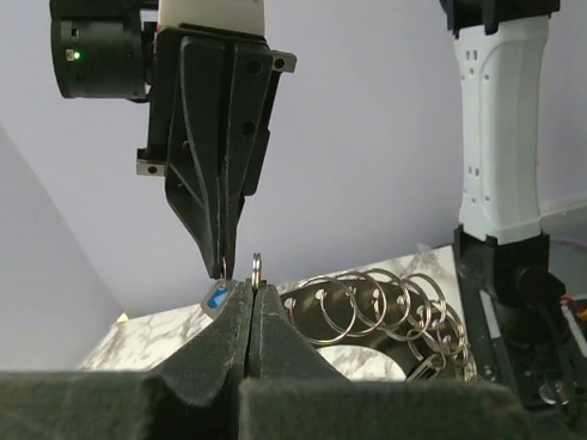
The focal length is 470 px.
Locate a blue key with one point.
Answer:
(216, 295)

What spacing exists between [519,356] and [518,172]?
203 millimetres

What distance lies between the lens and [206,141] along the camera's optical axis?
0.253 metres

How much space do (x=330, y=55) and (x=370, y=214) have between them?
272 millimetres

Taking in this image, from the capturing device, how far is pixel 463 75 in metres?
0.431

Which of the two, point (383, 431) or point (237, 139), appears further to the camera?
point (237, 139)

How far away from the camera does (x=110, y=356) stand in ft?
2.873

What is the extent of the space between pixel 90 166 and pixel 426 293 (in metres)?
0.656

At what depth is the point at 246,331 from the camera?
103 millimetres

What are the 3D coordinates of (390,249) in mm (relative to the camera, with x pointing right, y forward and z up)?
(173, 844, -53)

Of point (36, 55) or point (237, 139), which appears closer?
point (237, 139)

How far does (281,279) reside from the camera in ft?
3.007

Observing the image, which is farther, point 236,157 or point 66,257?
point 66,257

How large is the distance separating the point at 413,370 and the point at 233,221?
38.6 centimetres

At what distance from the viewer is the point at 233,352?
0.090 metres

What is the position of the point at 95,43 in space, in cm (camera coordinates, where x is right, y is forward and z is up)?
(-12.6, 29.4, 11.1)

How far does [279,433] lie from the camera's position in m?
0.031

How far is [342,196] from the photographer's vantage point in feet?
2.683
